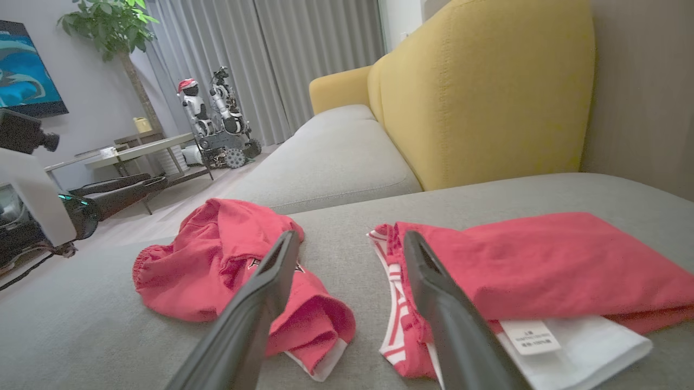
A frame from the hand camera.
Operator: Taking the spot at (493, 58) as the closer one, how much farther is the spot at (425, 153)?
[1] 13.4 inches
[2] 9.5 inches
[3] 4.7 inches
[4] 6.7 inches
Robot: 4
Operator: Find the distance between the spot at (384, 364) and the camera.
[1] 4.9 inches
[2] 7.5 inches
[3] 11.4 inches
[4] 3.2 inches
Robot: 2
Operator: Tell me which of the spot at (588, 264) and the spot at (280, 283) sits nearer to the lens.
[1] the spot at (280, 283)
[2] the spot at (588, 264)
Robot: 1
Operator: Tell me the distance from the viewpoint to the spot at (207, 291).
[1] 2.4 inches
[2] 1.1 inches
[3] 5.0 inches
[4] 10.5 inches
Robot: 4
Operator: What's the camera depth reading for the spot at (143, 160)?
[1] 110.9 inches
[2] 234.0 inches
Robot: 1
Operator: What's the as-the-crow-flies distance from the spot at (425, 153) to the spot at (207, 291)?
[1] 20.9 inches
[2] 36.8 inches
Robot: 1
